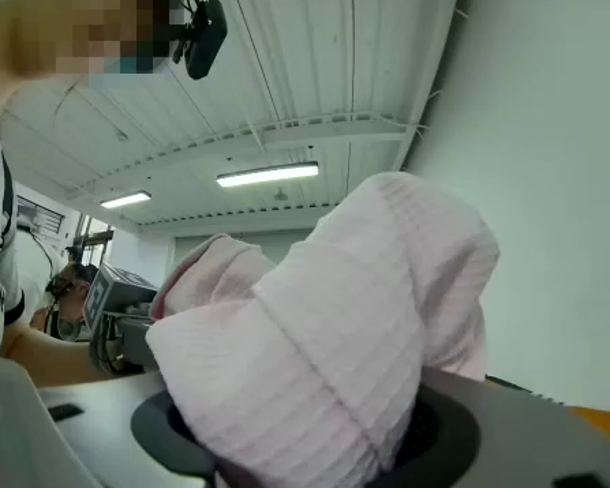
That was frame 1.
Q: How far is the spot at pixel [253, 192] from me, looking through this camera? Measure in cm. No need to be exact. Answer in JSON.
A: {"answer_cm": 357}
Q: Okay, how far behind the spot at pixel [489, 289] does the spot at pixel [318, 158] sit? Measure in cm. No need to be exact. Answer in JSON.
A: {"answer_cm": 166}
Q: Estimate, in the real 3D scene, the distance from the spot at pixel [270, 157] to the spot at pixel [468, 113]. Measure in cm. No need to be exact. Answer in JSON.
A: {"answer_cm": 224}
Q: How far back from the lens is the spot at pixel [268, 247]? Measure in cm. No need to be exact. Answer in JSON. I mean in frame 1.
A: {"answer_cm": 432}
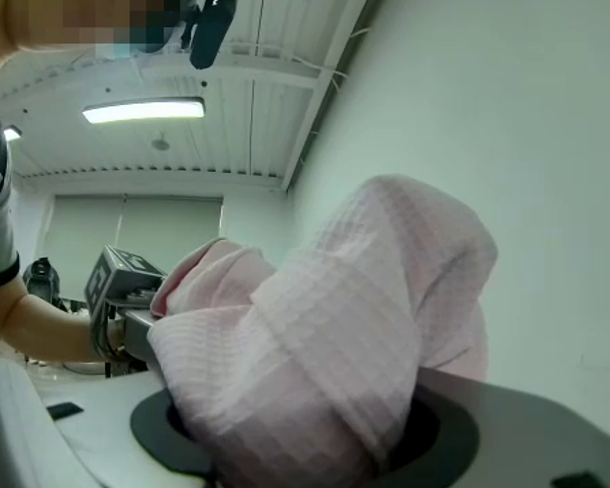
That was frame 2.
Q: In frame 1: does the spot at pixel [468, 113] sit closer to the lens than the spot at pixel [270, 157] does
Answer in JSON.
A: {"answer": true}
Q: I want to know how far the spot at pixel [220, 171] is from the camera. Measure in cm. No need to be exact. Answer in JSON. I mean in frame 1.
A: {"answer_cm": 287}
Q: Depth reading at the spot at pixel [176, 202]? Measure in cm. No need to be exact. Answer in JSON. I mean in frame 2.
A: {"answer_cm": 323}
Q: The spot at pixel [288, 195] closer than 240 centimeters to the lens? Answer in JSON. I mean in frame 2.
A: {"answer": false}
